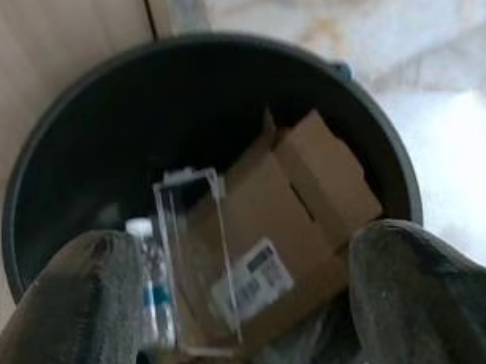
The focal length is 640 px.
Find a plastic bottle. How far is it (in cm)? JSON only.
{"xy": [162, 333], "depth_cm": 63.9}
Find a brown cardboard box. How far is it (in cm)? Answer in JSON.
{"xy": [298, 198], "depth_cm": 53.9}
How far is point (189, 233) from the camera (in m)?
0.647
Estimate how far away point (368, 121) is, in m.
0.462
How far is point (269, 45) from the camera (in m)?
0.475
